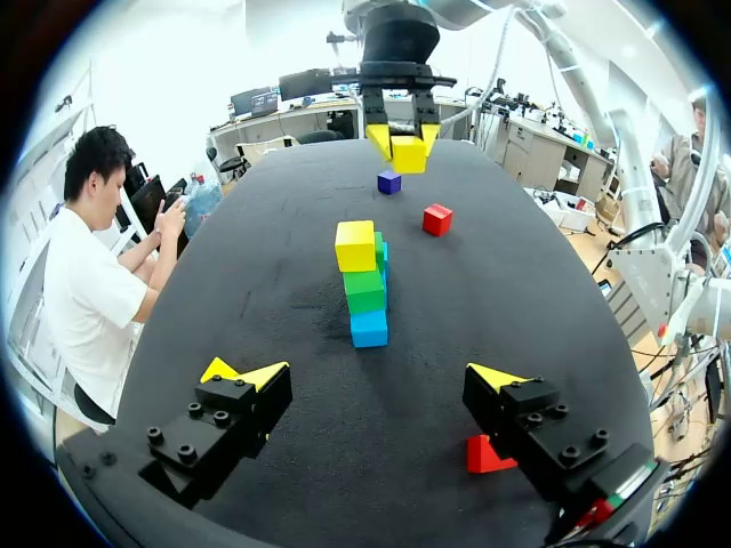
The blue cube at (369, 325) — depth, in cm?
20.2
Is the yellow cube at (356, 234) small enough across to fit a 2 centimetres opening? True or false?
false
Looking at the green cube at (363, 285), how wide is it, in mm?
30
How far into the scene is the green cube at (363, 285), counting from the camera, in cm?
19.3
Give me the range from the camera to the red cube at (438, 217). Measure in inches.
12.1
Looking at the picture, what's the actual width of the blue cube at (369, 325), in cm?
3.0
